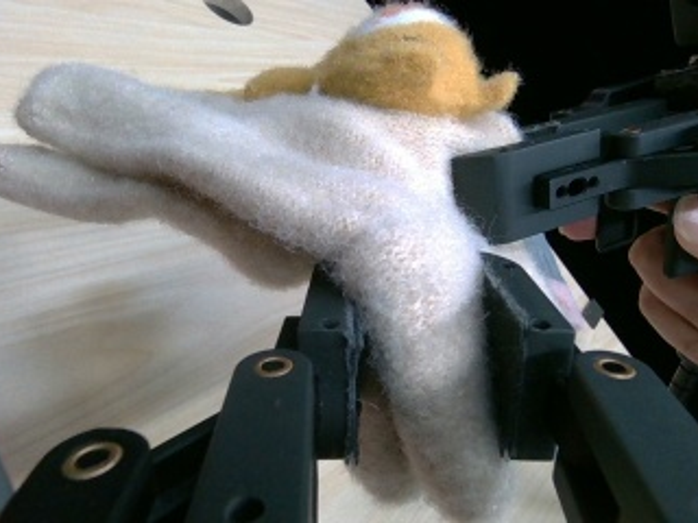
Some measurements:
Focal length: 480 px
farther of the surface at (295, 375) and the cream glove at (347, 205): The cream glove at (347, 205).
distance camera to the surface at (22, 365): 0.210 metres.
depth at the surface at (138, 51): 0.346 metres.
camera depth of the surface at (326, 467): 0.257 metres.
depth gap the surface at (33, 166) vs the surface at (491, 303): 0.023 metres.
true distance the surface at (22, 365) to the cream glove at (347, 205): 0.193 metres.
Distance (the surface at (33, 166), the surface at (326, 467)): 0.208 metres.
